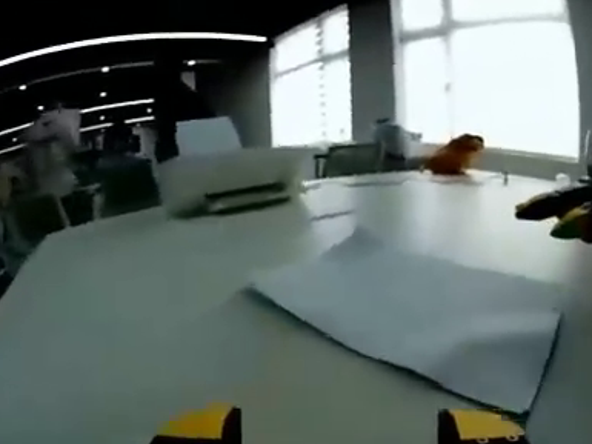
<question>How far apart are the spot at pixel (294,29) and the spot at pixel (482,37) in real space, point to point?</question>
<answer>263.8 cm</answer>
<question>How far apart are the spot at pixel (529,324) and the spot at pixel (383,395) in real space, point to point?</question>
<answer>15.6 cm</answer>
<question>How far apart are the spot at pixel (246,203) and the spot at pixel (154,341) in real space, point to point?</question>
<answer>59.5 cm</answer>
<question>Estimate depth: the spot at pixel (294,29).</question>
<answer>391.1 cm</answer>
